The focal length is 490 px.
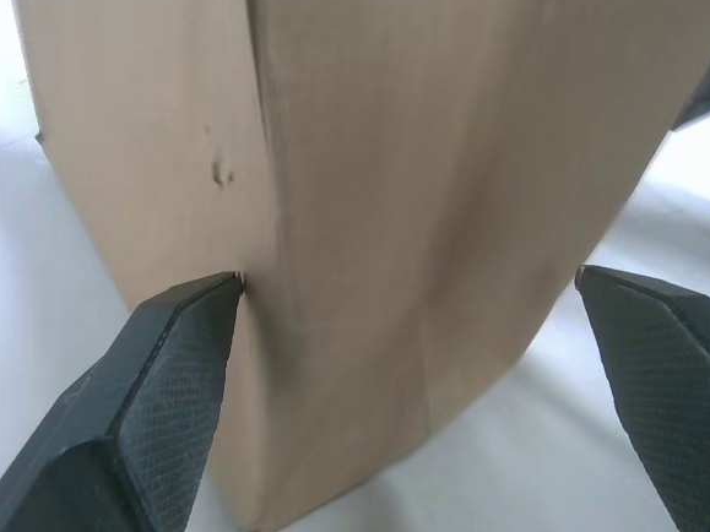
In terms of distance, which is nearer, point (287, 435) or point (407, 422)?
point (287, 435)

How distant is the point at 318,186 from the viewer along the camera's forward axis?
0.066 m

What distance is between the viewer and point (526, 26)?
6.9 centimetres

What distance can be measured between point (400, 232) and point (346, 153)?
0.020 metres

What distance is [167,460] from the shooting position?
66 mm

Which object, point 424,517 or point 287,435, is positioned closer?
point 287,435

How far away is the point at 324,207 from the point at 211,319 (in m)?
0.028

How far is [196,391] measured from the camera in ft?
0.246

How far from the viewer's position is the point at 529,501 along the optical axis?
0.140m

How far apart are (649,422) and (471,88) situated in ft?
0.194

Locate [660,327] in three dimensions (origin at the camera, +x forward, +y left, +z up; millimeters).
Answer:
(73, -47, -10)

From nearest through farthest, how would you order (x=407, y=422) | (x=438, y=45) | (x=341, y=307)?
(x=438, y=45)
(x=341, y=307)
(x=407, y=422)

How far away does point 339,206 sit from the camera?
0.069 m

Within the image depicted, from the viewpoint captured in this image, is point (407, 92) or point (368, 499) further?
point (368, 499)

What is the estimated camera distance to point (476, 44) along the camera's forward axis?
0.067 meters

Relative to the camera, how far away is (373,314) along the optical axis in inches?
3.50

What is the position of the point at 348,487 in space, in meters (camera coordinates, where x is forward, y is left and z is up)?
(0.136, 0.002, -0.062)

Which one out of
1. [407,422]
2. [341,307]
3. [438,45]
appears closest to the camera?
[438,45]

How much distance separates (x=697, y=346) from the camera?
6.5cm

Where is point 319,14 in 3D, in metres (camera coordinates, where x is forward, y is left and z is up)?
(0.055, 0.004, 0.029)

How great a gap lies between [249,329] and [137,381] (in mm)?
30

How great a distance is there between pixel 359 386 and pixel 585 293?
4.9 centimetres

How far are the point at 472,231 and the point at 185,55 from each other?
0.187 feet
